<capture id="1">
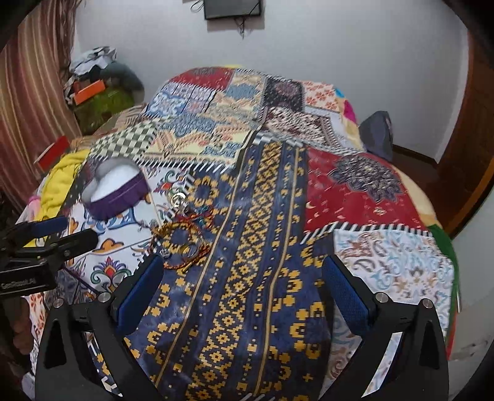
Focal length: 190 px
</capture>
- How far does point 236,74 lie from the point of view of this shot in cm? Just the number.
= 64.7
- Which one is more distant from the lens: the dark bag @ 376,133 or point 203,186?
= dark bag @ 376,133
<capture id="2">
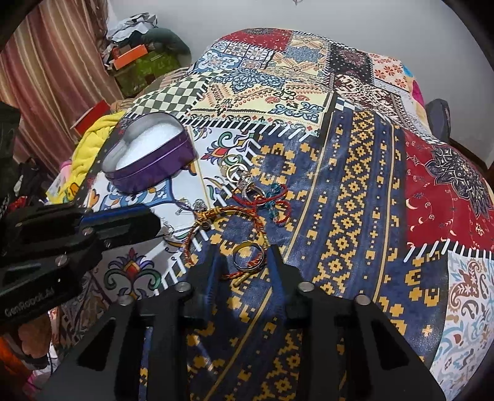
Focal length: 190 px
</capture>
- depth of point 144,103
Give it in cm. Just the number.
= 24.9
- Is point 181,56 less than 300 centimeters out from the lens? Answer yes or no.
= Yes
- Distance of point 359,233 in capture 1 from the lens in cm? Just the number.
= 14.3
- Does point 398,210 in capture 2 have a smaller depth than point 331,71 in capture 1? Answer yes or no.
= Yes
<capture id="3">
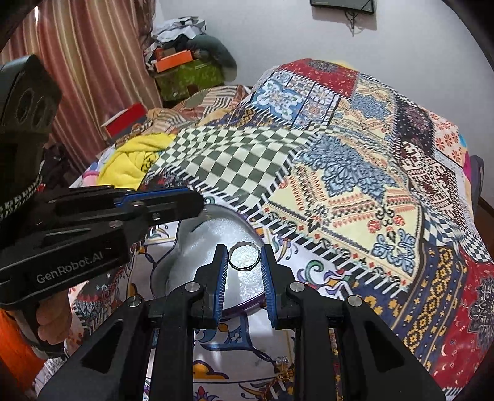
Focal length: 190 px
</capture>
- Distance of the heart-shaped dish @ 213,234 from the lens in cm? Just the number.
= 16.6
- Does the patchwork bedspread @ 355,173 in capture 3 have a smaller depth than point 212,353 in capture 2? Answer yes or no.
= No
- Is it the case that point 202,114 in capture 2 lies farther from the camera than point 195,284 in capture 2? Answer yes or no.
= Yes
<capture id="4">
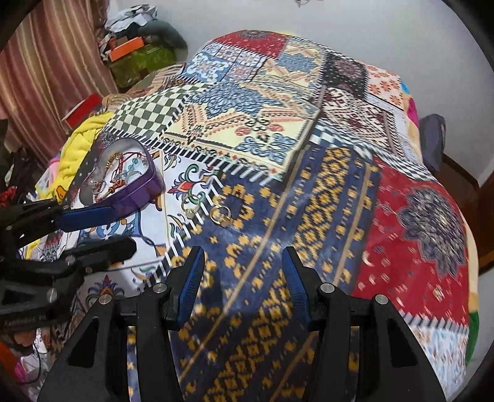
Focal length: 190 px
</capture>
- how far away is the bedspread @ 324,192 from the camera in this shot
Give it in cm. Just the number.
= 15.9
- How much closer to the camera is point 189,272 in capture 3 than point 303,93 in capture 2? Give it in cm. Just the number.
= 5.2
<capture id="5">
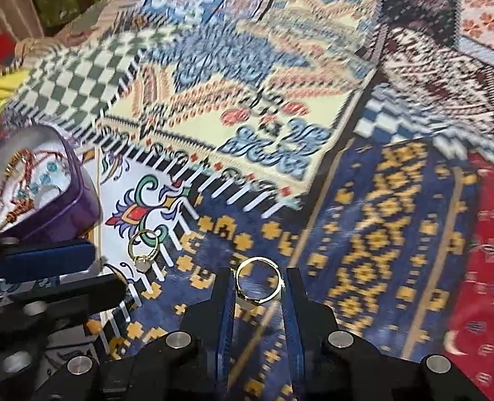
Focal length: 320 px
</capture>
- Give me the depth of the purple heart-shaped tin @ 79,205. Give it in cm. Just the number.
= 16.7
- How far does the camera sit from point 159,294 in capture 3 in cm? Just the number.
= 12.8
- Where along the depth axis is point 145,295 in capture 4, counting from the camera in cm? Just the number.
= 6.9
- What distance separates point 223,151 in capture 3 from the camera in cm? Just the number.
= 22.6
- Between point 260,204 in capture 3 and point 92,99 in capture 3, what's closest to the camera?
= point 260,204 in capture 3
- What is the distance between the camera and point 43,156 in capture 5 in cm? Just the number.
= 18.9
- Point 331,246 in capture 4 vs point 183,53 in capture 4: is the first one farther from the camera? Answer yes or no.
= No
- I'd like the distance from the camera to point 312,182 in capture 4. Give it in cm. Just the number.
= 16.4
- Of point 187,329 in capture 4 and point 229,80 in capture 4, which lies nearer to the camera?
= point 187,329 in capture 4
